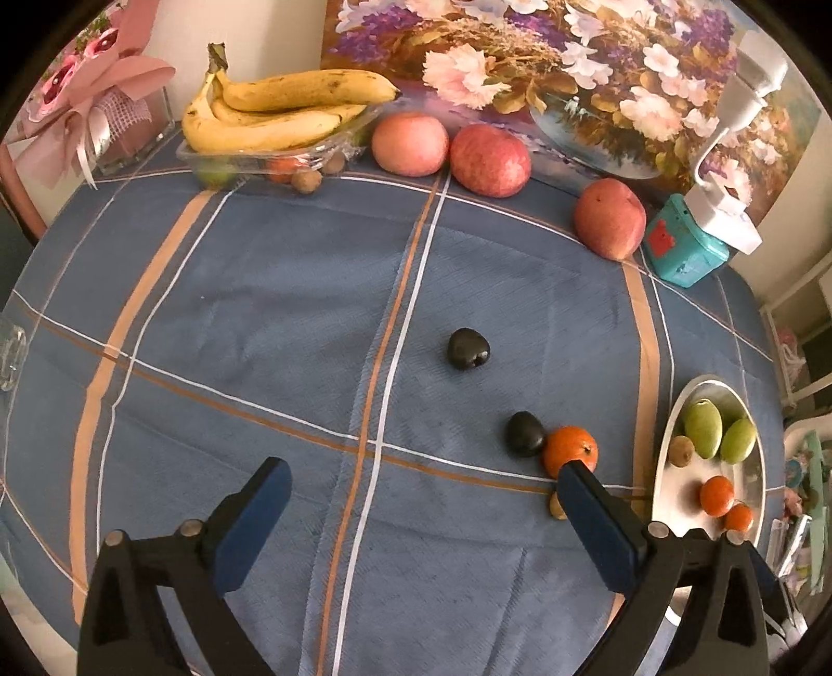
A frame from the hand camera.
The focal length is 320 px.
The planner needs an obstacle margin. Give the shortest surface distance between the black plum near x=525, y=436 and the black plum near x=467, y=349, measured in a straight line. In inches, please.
1.4in
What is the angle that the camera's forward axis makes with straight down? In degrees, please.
26 deg
